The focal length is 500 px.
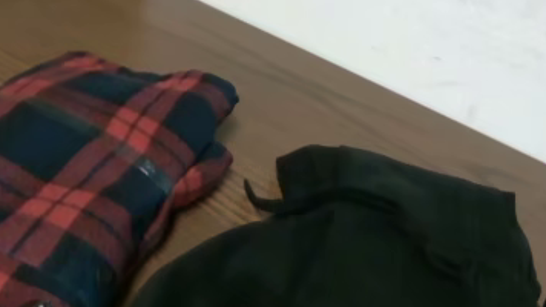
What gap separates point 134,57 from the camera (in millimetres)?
519

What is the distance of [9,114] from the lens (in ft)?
0.96

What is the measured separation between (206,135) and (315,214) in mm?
98

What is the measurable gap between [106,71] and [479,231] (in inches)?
12.07

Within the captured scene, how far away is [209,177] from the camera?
1.129ft

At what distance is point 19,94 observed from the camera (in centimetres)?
31.2

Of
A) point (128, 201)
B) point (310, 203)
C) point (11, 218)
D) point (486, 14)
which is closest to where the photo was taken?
point (11, 218)

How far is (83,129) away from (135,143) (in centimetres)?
3.1

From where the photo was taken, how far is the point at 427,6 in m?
0.58

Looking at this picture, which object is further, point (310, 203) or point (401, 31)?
point (401, 31)

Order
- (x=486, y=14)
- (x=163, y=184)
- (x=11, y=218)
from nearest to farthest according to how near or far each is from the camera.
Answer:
(x=11, y=218), (x=163, y=184), (x=486, y=14)

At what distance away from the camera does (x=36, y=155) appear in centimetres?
27.7

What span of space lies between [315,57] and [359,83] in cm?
7.3

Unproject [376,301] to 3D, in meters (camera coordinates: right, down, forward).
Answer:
(0.054, 0.078, 0.261)

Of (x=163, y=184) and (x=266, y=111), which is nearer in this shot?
(x=163, y=184)

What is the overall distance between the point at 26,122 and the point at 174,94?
105 millimetres

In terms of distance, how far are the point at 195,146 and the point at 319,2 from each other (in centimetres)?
36.6

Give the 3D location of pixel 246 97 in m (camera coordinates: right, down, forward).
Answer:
(-0.027, -0.057, 0.509)

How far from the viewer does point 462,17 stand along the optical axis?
0.56 meters

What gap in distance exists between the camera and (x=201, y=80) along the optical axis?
397 mm

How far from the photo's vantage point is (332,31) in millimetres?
640

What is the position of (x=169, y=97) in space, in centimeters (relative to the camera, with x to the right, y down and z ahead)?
(-7.4, -4.0, 36.0)

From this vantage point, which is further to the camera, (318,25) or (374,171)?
(318,25)
